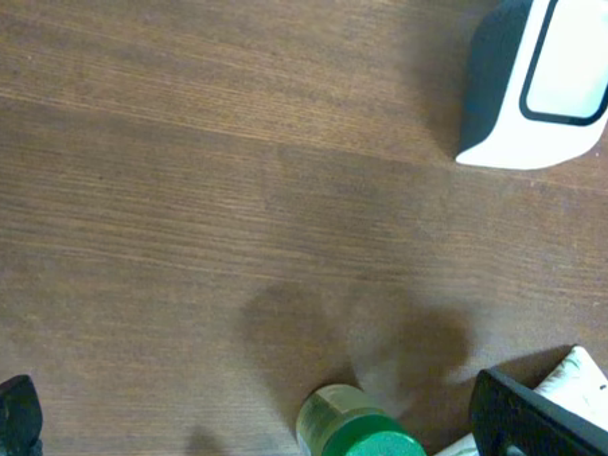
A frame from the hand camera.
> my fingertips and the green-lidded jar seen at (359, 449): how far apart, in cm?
20.9
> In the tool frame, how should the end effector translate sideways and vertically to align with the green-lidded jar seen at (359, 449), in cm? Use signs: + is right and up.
6.3, -16.3
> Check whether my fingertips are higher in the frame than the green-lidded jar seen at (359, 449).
yes
